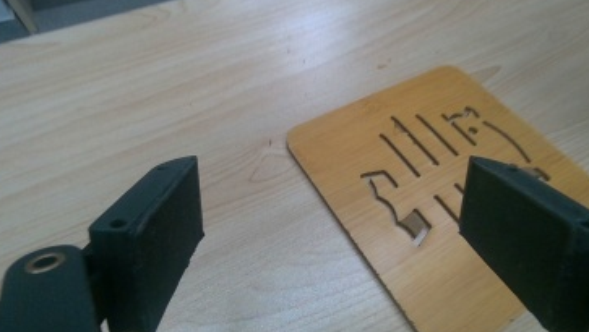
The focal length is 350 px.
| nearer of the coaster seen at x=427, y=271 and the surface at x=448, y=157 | coaster seen at x=427, y=271 |
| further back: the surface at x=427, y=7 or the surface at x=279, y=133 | surface at x=427, y=7 |
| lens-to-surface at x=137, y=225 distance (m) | 0.07 |
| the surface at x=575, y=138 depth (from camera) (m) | 0.22 |
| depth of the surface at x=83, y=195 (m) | 0.18 |
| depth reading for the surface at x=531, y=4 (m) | 0.30 |
